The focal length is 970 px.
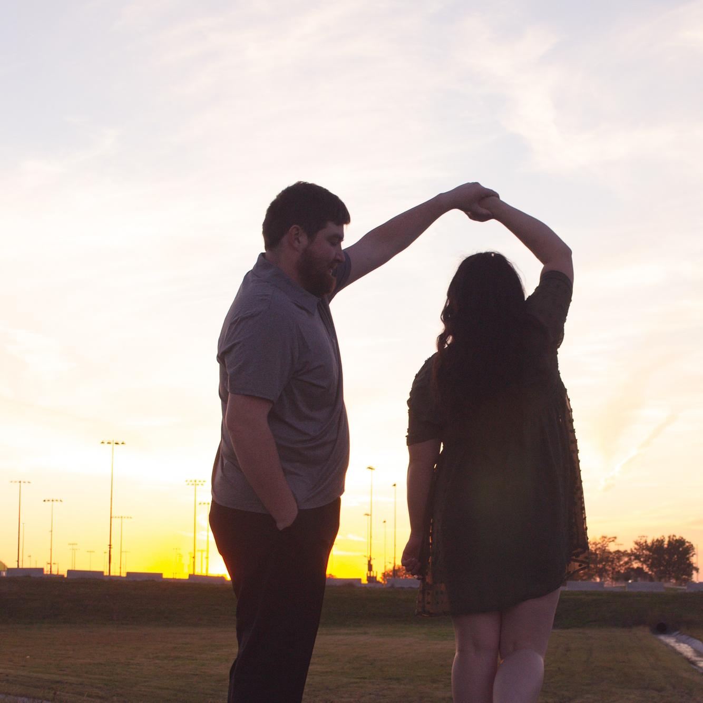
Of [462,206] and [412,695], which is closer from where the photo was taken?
[462,206]

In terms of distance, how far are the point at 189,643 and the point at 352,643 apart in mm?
4864

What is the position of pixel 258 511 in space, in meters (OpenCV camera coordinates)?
(-0.30, 0.52, 3.15)

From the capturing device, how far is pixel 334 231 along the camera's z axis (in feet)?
11.0

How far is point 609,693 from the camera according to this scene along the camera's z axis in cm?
1494

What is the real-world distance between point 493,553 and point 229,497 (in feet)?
3.12

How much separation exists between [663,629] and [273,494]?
43008 millimetres

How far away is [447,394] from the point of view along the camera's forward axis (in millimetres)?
3541

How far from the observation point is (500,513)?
135 inches

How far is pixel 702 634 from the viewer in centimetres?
3450

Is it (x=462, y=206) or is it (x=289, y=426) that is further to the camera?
(x=462, y=206)

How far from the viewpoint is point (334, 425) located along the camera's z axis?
329 centimetres

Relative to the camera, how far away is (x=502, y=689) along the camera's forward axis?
10.8 feet

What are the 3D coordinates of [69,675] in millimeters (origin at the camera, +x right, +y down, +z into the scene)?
(-4360, 5011, 14930)

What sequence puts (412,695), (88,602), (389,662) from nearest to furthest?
(412,695)
(389,662)
(88,602)

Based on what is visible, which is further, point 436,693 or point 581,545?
point 436,693

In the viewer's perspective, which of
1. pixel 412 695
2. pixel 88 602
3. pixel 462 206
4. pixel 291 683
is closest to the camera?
pixel 291 683

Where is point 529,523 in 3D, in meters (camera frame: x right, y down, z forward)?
(0.63, 0.61, 3.42)

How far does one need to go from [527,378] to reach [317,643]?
26902 millimetres

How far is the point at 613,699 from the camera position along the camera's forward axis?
14.0 meters

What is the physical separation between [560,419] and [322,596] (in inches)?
44.4

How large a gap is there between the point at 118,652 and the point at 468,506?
73.8 ft

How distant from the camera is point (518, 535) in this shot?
3.41 metres
